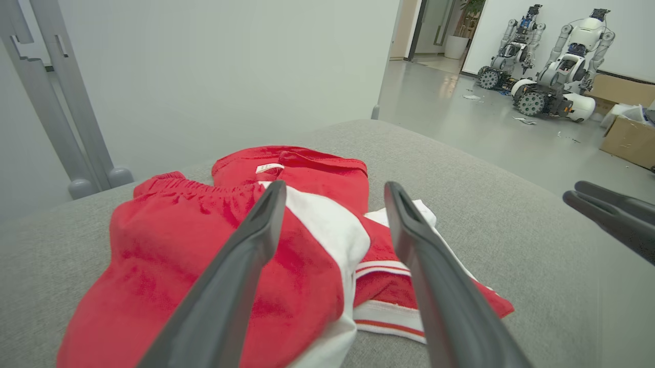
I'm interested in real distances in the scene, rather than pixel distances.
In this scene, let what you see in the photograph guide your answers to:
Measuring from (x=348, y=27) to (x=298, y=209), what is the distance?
2.657 ft

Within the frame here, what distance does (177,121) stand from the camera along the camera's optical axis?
1.871ft

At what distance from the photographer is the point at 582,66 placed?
8.038 ft

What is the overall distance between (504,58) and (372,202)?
12.523 ft

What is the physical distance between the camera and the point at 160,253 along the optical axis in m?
0.152

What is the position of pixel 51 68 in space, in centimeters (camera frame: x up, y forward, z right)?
(17.9, 38.6, -45.9)

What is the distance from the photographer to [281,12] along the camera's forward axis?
614 mm

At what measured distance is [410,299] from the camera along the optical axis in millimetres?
185

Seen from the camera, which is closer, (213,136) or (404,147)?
(404,147)

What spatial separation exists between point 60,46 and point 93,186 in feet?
0.884

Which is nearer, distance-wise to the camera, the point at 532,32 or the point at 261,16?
the point at 261,16

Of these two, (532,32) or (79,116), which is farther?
(532,32)

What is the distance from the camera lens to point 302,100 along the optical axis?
2.614 ft

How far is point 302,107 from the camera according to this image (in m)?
0.815

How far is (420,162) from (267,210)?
0.386 meters

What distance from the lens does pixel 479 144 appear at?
1.967 meters

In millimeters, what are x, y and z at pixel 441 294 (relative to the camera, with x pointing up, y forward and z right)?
(-30, 62, 29)
